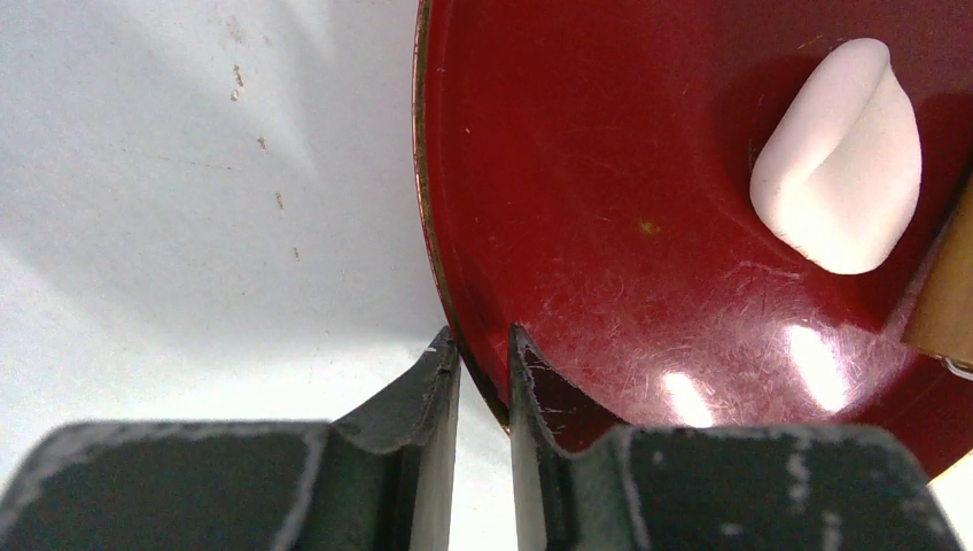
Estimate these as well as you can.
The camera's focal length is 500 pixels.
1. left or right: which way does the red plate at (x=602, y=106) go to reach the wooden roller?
Right.
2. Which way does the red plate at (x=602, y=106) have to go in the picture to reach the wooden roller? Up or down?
Down.
